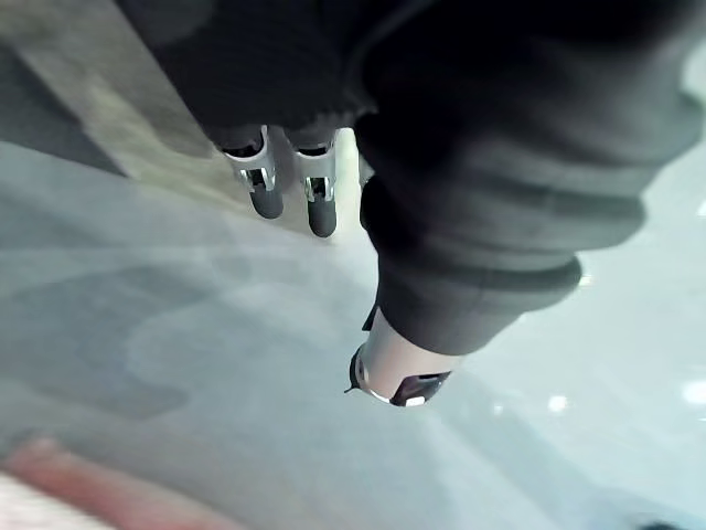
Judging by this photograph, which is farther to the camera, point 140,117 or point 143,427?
point 140,117

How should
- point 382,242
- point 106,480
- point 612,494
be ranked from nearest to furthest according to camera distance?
point 382,242, point 106,480, point 612,494

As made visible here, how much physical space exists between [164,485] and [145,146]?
0.181m

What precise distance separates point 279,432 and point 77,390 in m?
0.094

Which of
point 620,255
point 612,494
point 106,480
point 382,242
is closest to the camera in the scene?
point 382,242

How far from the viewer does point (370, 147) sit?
58 millimetres

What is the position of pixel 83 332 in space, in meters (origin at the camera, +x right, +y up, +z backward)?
(-0.139, -0.028, -0.168)

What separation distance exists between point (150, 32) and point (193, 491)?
12.8 centimetres

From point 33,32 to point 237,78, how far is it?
177 mm

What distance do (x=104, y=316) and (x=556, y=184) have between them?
0.675ft

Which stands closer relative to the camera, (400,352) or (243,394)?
(400,352)

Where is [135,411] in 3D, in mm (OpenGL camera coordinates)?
(-92, -54, -137)

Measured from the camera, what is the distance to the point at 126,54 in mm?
157

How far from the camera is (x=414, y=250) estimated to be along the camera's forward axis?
6.0cm

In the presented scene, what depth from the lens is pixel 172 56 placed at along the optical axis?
0.229ft

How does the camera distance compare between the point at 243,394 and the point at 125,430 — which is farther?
the point at 243,394

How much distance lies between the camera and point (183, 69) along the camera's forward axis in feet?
0.235

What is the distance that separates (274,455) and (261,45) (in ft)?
0.497

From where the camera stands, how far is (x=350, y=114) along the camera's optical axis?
0.069 m

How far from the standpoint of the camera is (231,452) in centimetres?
12.6

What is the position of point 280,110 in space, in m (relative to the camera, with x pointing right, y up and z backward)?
(-0.019, 0.039, -0.078)

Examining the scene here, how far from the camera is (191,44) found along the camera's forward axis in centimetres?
6.6

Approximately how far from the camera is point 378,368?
92 millimetres
